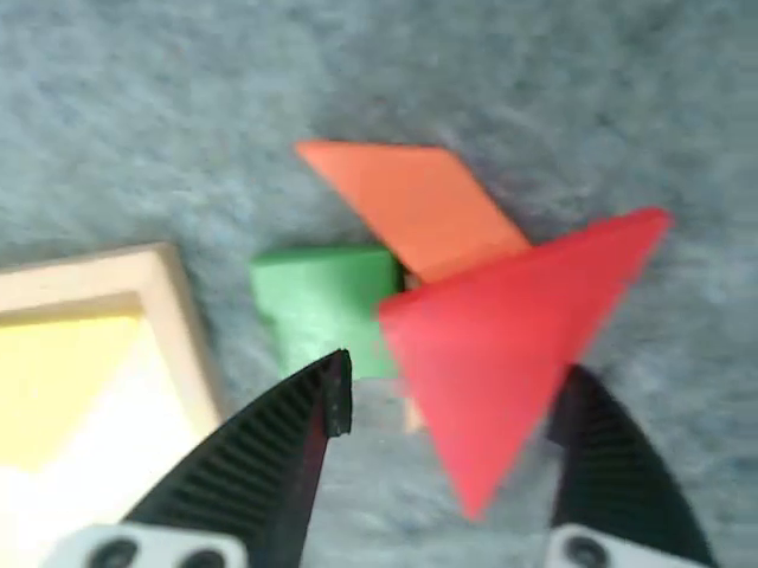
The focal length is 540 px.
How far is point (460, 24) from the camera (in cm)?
11.6
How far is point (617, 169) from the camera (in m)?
0.124
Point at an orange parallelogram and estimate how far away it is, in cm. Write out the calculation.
Pixel: (409, 201)
Edge pixels: (375, 232), (455, 156)
Span in the image = √((455 − 375)² + (232 − 156)²) = 110 px
True span ≈ 2.5 cm
Distance = focal length × true span / span in the image = 540 × 2.5 / 110 = 12.3 cm
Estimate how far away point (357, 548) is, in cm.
17.5
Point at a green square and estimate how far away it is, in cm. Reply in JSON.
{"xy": [314, 303], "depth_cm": 13.5}
